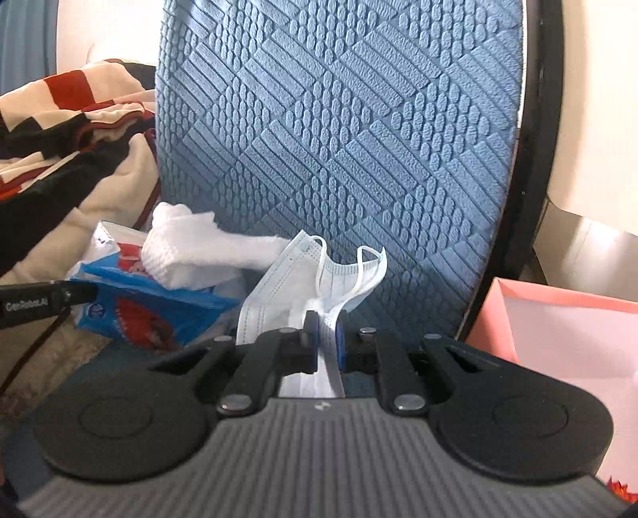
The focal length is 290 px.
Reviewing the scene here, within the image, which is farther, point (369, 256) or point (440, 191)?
point (369, 256)

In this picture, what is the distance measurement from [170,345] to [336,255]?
0.180 m

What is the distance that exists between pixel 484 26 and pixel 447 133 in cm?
9.2

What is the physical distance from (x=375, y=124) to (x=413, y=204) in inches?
2.81

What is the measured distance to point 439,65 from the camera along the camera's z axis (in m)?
0.174

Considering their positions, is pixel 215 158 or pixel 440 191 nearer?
pixel 440 191

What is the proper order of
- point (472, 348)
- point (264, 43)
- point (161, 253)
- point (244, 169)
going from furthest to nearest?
point (244, 169)
point (264, 43)
point (161, 253)
point (472, 348)

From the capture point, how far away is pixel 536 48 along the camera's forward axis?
0.135 meters

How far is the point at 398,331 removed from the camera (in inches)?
11.17

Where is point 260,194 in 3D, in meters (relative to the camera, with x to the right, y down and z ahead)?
(-0.062, -0.049, 0.281)

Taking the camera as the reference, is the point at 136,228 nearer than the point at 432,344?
No

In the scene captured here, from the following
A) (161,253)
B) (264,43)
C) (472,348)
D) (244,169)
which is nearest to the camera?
(472,348)

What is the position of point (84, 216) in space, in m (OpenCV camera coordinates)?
(-0.244, -0.028, 0.225)

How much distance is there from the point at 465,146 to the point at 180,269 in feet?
0.737

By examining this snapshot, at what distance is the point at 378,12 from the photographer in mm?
170

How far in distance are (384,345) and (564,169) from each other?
0.210m

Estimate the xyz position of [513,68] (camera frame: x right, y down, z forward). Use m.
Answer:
(0.134, -0.124, 0.148)

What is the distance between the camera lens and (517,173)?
0.181 m

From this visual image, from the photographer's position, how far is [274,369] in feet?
0.237

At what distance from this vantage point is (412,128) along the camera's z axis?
0.666ft

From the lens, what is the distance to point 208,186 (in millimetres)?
291

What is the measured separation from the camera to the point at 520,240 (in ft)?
0.646

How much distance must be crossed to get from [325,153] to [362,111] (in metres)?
0.046
